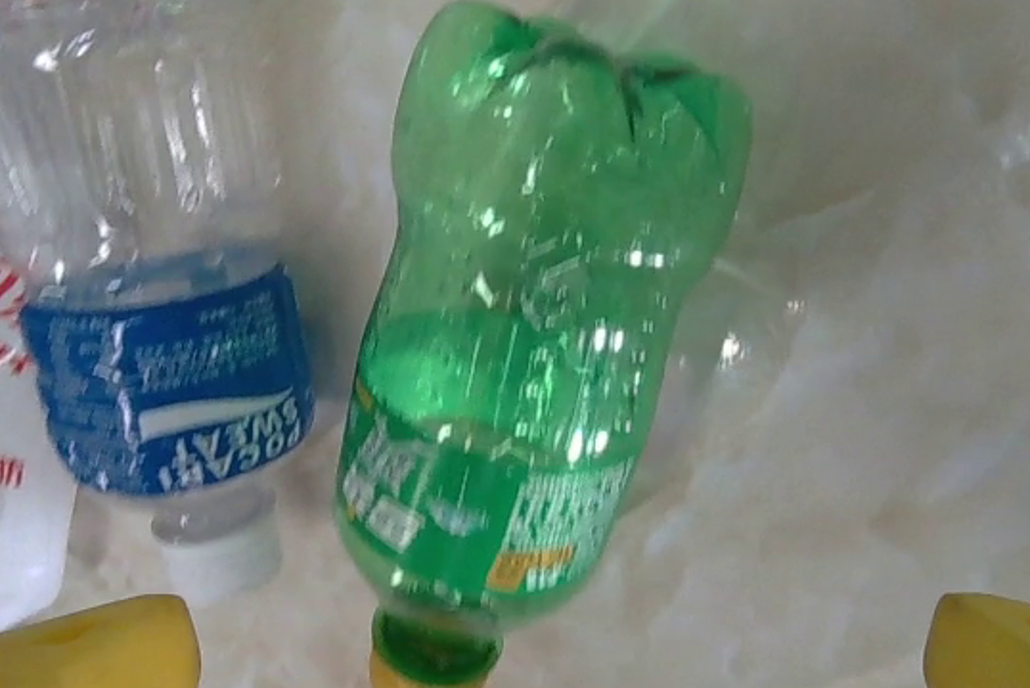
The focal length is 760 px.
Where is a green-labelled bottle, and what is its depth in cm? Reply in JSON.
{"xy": [567, 171], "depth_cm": 11.2}
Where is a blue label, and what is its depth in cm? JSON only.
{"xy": [180, 395], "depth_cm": 17.2}
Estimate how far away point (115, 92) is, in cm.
15.6
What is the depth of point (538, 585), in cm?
14.5
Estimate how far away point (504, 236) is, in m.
0.119
